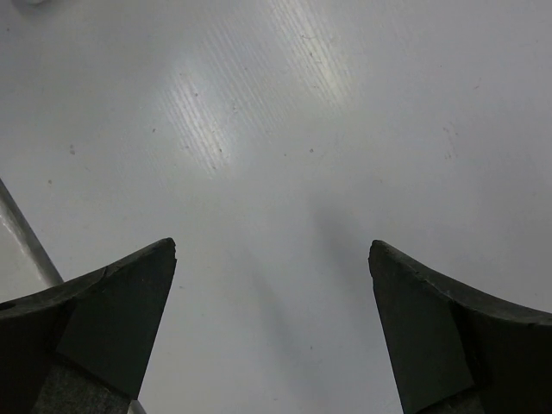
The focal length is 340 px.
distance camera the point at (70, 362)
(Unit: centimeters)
7.8 cm

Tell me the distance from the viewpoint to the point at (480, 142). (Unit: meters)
0.273 m

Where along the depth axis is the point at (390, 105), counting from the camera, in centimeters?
27.6 cm

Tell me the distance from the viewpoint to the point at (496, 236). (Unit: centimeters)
28.4 cm

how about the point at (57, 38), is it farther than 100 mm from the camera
yep

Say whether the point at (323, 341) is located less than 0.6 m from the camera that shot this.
yep

